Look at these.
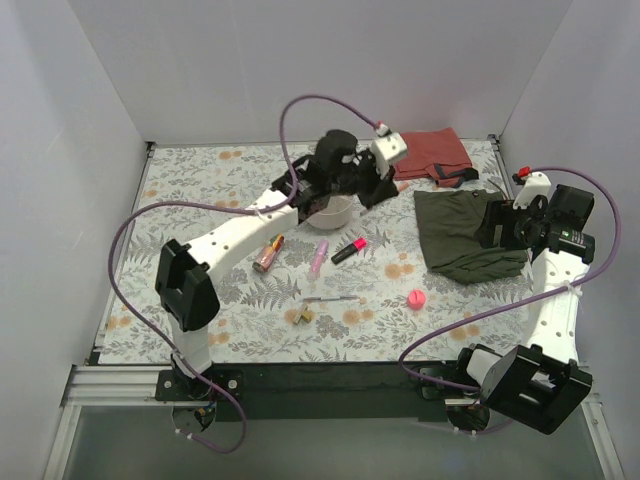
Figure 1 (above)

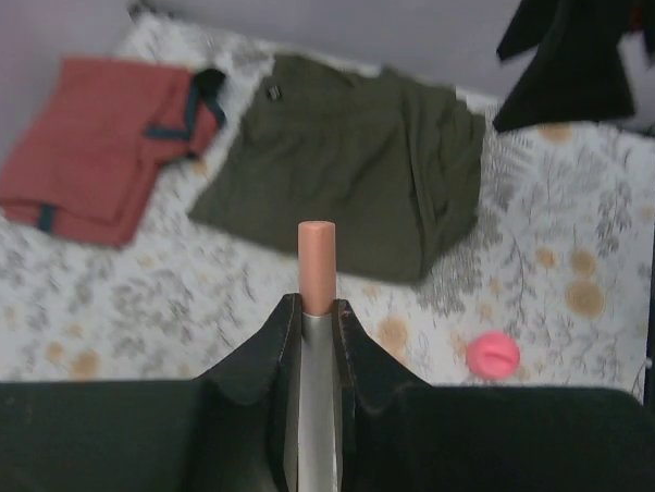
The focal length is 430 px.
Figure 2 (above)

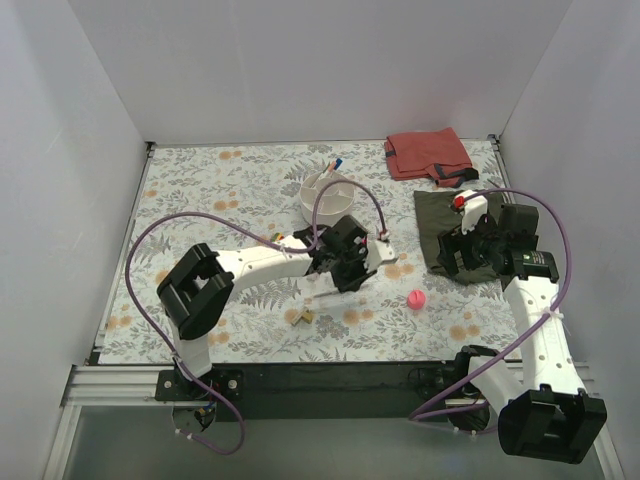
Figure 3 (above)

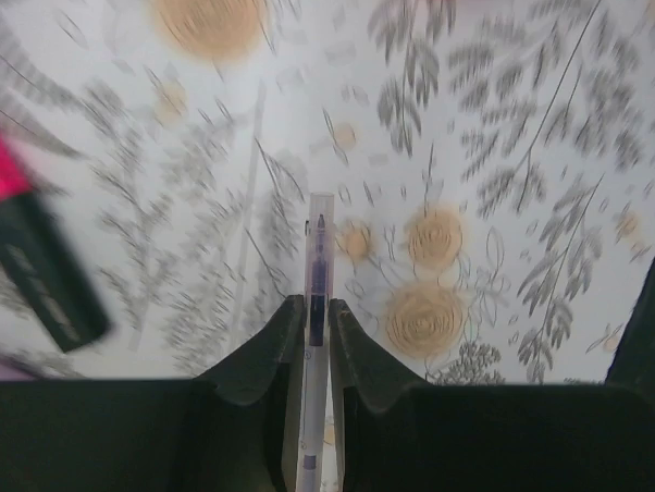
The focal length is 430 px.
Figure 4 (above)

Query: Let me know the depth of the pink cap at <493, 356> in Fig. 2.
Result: around 15.3 inches
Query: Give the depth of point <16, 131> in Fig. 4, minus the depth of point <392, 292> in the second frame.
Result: -10.5 inches
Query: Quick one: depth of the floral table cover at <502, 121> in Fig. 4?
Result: around 7.7 inches
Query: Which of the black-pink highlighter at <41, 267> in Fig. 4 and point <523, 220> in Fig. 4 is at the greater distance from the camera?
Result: point <523, 220> in Fig. 4
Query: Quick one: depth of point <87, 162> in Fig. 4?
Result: around 7.2 inches
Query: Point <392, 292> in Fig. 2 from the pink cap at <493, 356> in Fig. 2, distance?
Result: around 4.5 inches
